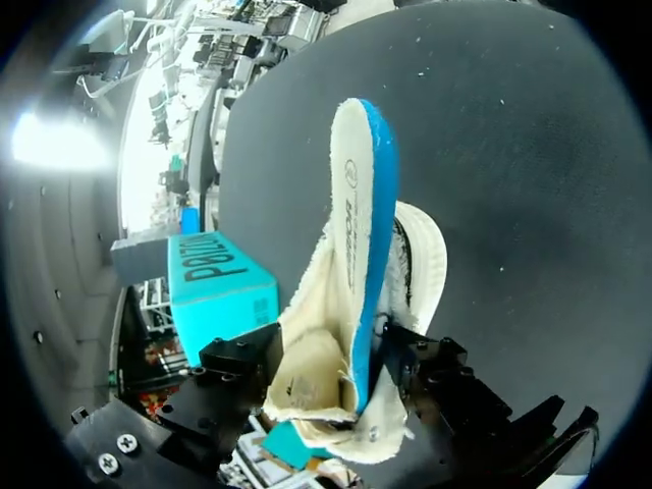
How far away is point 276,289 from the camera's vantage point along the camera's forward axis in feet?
0.986

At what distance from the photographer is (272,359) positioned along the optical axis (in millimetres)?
92

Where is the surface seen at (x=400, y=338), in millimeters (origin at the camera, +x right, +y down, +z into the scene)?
(32, 41, 91)

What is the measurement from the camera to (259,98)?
1.031 ft

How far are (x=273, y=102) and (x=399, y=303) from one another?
13.30 inches

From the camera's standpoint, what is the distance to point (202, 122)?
1.002 meters

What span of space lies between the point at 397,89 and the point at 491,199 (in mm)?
110

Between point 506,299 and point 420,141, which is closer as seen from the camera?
point 506,299

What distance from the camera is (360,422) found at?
0.310 ft

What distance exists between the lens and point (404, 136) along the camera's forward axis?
135mm

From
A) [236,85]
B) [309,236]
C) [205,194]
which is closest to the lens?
[309,236]

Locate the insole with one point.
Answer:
[363,225]

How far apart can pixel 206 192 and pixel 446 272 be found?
1.240 m

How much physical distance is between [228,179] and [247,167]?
137 mm

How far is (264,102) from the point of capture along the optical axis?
0.297 meters

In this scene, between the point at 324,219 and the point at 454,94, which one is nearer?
the point at 454,94

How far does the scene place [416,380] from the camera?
0.066 meters

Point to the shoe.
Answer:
[426, 255]

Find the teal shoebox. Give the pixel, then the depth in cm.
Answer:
[219,280], 27.1 cm

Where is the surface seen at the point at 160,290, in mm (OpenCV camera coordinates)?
(-3118, 722, 2920)
